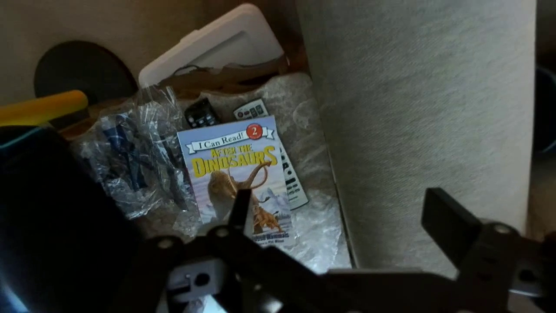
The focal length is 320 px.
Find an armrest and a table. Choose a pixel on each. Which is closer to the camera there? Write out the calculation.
Armrest: at (417, 108), depth ≈ 35.5 cm
Table: at (314, 169), depth ≈ 54.5 cm
Comparison: 35.5 < 54.5
Answer: armrest
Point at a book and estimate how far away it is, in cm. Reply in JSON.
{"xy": [237, 174], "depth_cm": 52.0}
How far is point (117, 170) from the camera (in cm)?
50.6
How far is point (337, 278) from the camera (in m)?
0.09
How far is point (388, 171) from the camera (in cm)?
39.3
